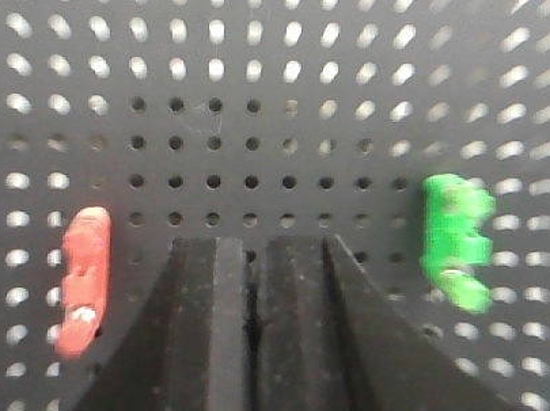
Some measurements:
the red switch at pixel (86, 281) actual length: 5.7 cm
the green switch at pixel (458, 240) z distance from camera: 24.8 cm
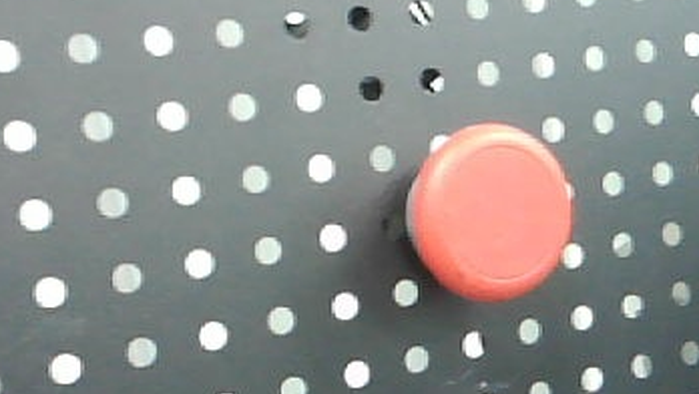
the round red button z distance from camera: 21.7 cm
